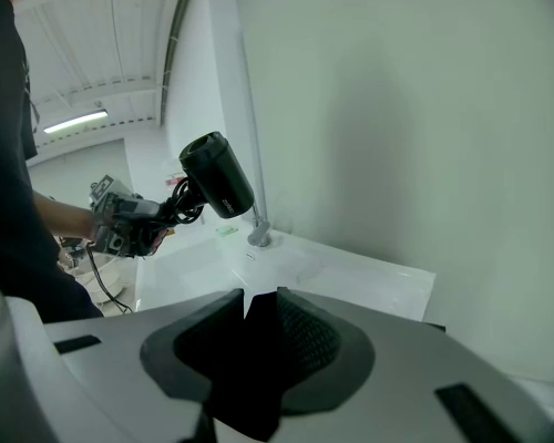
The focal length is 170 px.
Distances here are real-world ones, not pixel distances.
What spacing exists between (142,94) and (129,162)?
5.689 ft

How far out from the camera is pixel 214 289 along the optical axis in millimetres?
600

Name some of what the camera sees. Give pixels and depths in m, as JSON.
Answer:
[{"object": "dryer", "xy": [219, 175], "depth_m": 0.231}]

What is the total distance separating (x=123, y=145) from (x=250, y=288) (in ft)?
15.21

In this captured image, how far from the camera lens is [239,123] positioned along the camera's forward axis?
713mm

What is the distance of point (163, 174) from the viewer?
1377mm

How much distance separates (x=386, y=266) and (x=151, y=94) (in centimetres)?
379.9

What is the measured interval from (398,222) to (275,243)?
39.2cm

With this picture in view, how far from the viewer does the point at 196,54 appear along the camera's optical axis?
2.315ft

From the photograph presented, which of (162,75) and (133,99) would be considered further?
(133,99)

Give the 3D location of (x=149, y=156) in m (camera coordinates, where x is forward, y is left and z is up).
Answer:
(3.139, 3.022, 1.499)

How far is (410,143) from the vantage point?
0.33 m

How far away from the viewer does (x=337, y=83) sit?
0.40 metres

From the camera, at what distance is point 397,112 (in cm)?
31.9

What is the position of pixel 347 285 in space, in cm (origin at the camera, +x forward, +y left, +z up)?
(36.8, -16.2, -14.7)

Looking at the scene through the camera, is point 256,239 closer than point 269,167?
Yes

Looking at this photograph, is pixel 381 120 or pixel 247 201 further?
pixel 381 120

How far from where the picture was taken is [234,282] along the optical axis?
24.61 inches
